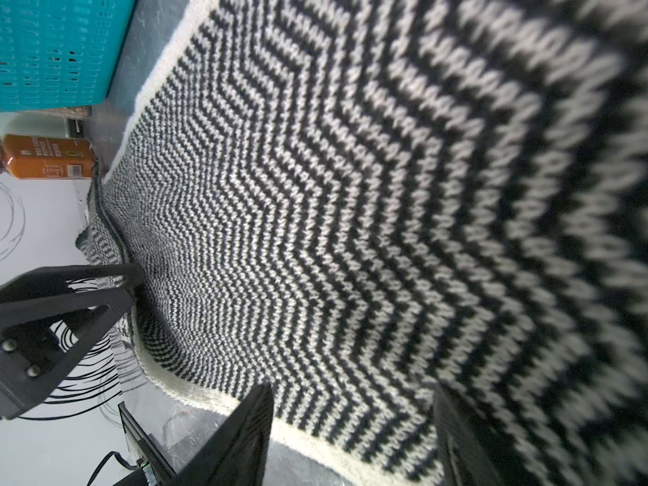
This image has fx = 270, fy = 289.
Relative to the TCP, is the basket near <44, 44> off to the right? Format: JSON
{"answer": false}
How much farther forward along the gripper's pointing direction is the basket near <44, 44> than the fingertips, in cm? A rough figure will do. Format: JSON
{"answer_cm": 19}
